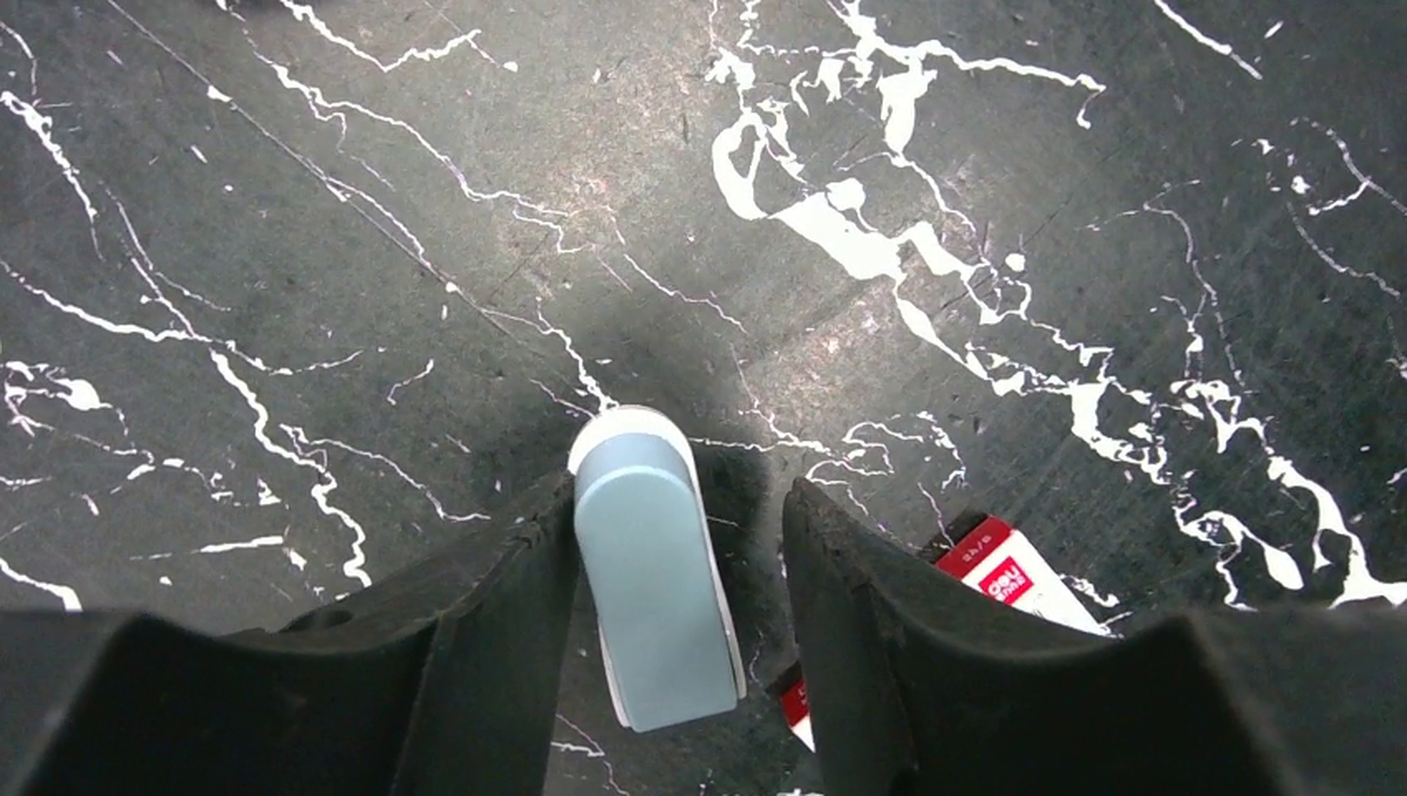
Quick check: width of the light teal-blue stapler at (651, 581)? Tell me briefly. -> About 0.9 inches across.
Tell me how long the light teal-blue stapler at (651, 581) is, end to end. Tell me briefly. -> Estimated 2.5 inches.
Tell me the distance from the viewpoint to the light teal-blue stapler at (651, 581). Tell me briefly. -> Maybe 4.9 inches.
